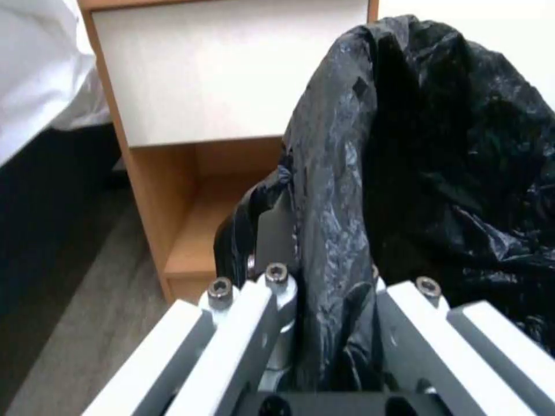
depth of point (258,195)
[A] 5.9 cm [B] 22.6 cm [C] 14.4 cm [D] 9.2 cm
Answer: C
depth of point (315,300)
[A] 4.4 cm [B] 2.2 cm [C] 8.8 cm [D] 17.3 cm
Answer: C
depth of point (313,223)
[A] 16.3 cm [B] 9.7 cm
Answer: B
